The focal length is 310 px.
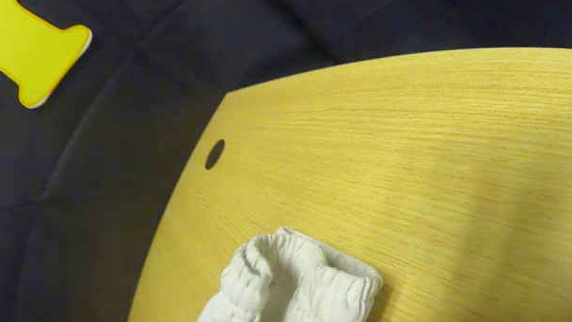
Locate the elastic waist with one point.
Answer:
[294, 285]

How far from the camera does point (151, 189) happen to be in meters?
0.541

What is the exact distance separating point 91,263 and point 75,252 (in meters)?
0.041

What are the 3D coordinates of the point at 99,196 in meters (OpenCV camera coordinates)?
(-0.348, 0.058, 0.483)

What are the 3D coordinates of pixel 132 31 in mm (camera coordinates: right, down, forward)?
(-308, -294, 488)

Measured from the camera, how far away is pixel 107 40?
0.459m

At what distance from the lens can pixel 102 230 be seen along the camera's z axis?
479mm

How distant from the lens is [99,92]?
472mm

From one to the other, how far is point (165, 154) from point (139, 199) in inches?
4.23

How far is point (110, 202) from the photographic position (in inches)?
19.44

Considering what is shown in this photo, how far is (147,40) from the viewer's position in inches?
20.23

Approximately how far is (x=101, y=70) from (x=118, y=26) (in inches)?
4.14

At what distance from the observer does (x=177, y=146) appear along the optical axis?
575 mm

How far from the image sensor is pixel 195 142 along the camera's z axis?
59.5 centimetres
